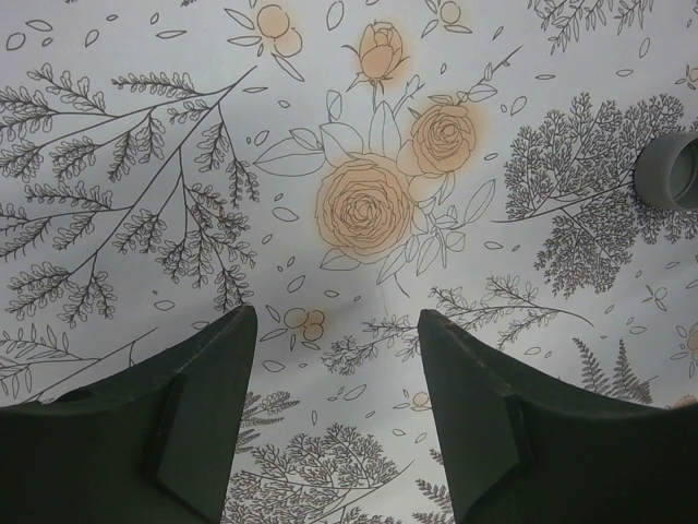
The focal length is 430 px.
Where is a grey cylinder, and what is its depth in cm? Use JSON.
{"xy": [668, 164], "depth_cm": 17.3}
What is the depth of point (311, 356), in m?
0.179
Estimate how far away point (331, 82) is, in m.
0.152
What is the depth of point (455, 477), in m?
0.106
